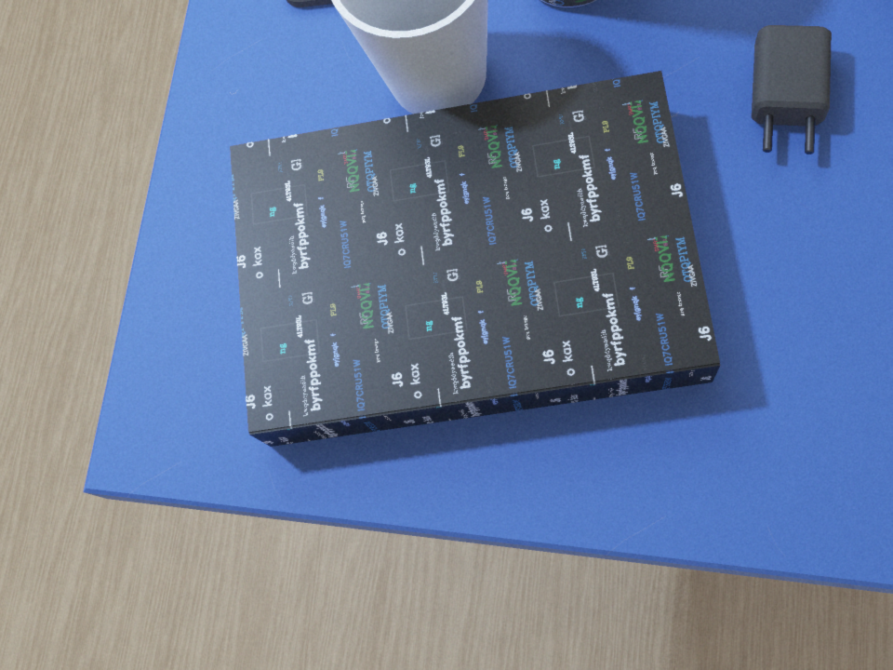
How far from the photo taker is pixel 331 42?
1.815ft

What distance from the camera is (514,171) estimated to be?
1.585 feet

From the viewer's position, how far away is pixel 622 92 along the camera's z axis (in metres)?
0.486

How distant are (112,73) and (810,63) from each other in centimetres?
124.2

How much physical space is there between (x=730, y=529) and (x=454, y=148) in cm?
21.2

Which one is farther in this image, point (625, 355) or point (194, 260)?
point (194, 260)

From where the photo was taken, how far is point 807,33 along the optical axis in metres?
0.494

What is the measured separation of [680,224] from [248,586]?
96.0 cm

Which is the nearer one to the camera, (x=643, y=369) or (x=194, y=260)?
(x=643, y=369)

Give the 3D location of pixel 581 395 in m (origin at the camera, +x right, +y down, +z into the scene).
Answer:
(0.061, 0.027, 0.472)

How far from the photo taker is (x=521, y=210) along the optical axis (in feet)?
1.566

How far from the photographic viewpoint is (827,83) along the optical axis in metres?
0.487

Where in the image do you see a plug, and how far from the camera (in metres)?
(792,79), 0.488 metres

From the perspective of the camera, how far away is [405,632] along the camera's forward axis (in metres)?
1.246

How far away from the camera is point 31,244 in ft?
4.783

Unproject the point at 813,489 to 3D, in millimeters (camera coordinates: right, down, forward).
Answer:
(160, 67, 459)

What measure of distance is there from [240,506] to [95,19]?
125.9 cm

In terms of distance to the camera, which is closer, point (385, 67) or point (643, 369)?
point (643, 369)
